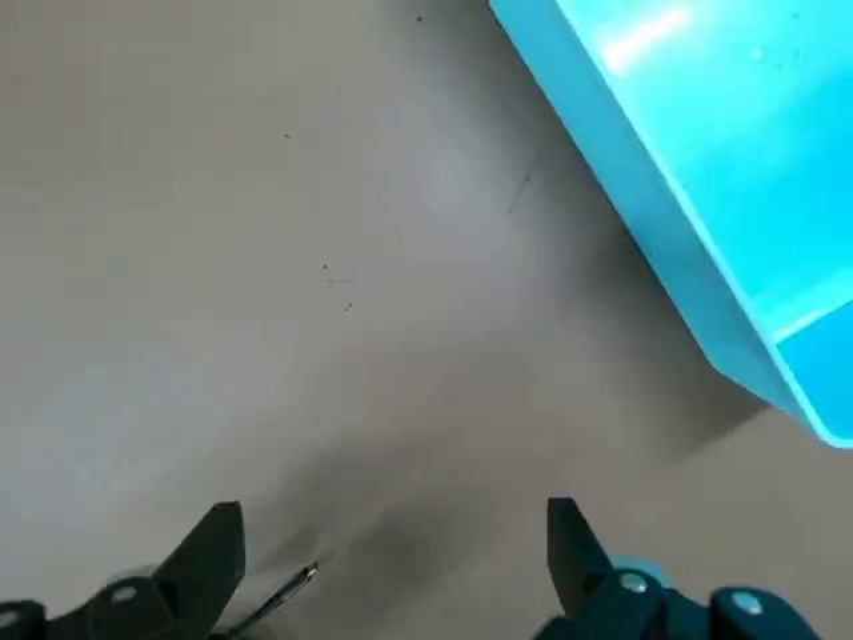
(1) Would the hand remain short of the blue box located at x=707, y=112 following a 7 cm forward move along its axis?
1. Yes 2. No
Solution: 1
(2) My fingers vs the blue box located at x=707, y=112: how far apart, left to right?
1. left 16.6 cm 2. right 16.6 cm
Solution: 2
